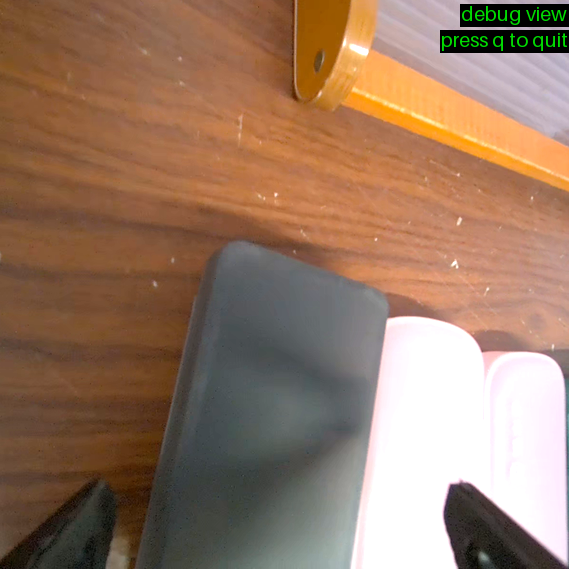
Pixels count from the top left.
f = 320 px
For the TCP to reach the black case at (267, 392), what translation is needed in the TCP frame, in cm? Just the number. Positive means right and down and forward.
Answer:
[-1, -2, 2]
